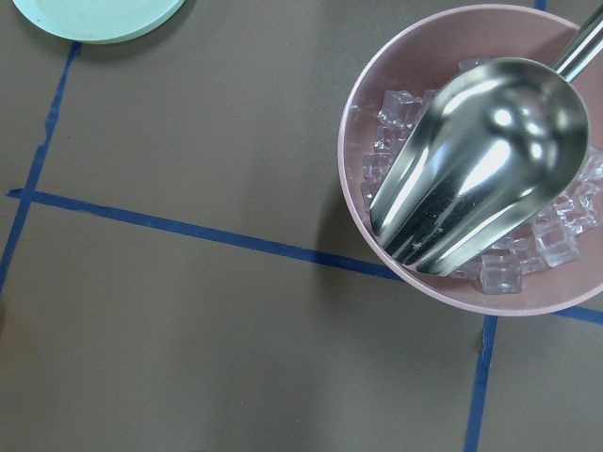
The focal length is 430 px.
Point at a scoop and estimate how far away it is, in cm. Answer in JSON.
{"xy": [497, 145], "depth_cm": 26.5}
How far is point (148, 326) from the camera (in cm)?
35.8
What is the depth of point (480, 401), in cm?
33.9
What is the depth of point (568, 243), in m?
0.30
